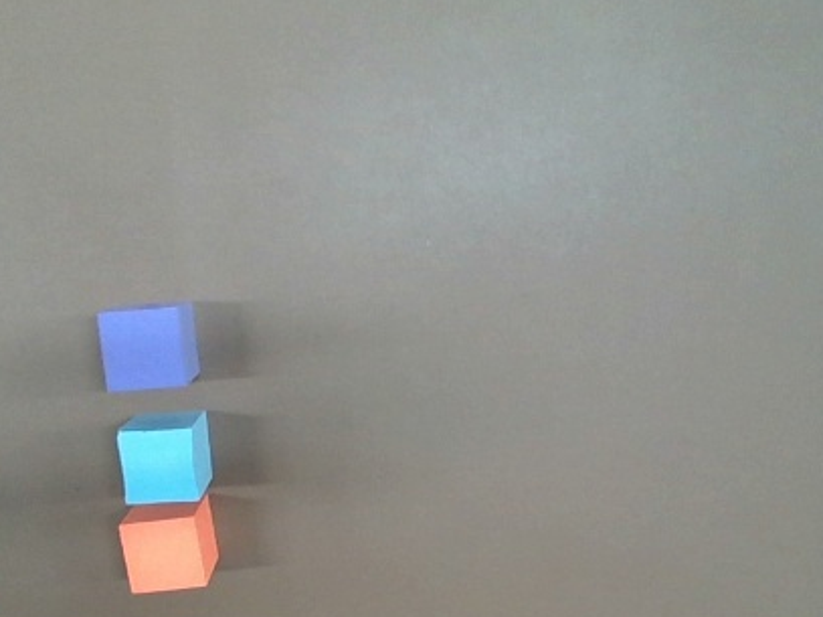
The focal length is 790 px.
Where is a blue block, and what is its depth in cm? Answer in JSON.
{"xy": [146, 340], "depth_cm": 58.5}
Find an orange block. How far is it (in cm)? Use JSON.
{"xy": [168, 539], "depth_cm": 62.5}
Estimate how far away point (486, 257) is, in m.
0.62
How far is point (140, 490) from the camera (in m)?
0.61
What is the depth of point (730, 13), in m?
0.58
